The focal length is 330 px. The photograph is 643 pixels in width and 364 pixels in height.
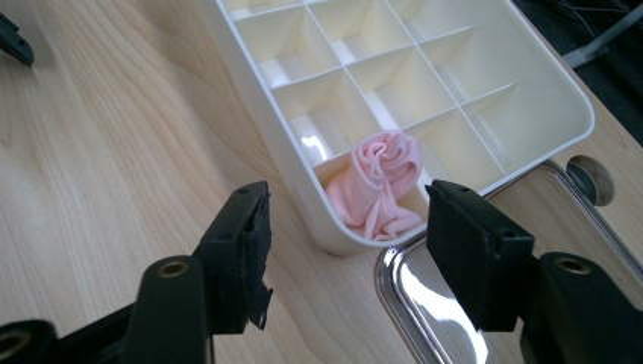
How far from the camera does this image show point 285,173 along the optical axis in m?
0.214

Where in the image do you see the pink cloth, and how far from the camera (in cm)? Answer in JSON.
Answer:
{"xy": [378, 184], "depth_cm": 18.3}

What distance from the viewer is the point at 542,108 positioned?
243 mm

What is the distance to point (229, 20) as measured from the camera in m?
0.179

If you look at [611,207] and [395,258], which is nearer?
[395,258]

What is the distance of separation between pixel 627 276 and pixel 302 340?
0.868ft

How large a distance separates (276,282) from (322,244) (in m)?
0.038

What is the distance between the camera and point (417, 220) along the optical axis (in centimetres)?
18.4

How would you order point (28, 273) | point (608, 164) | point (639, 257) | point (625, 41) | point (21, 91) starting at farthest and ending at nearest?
point (625, 41), point (608, 164), point (639, 257), point (21, 91), point (28, 273)

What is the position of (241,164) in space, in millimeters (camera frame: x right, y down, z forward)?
(-56, -12, 235)

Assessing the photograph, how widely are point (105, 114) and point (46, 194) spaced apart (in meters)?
0.064

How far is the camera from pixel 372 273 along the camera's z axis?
226 millimetres

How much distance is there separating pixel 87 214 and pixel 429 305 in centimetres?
23.0

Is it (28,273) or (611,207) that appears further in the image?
(611,207)

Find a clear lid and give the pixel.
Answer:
(425,302)

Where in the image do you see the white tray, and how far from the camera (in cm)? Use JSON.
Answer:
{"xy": [250, 72], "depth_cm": 17.8}

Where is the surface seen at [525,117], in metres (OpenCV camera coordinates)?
(0.159, -0.050, 0.255)

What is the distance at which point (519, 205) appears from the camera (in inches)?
10.53

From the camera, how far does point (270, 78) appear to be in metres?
0.262

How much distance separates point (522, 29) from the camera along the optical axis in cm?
24.2
